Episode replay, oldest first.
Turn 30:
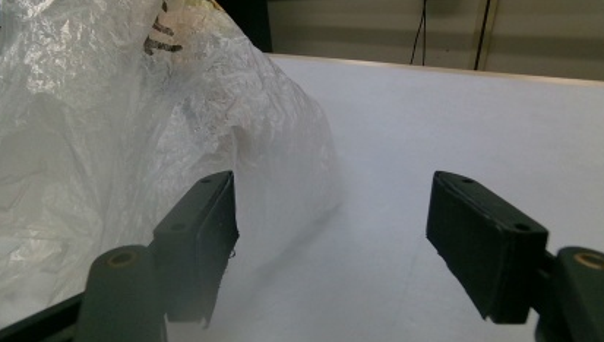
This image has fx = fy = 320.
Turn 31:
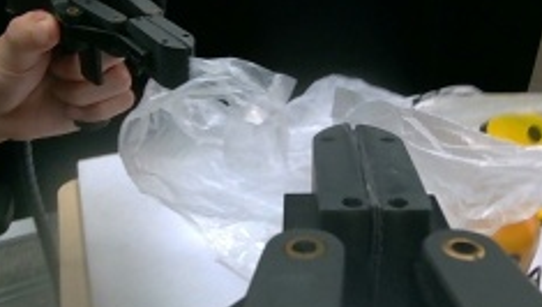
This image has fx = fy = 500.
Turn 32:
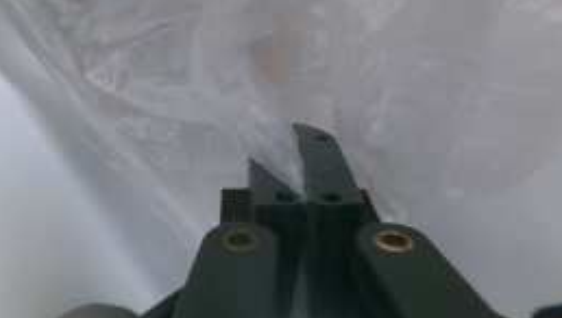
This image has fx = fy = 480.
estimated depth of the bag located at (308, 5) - 15 cm
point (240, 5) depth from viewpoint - 15 cm
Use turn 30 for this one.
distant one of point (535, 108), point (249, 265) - Point (535, 108)
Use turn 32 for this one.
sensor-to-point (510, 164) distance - 16 cm
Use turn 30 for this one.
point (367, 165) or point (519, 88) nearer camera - Point (367, 165)
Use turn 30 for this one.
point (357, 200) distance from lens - 25 cm
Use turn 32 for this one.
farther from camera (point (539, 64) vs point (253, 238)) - Point (539, 64)
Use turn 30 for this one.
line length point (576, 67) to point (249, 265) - 158 cm
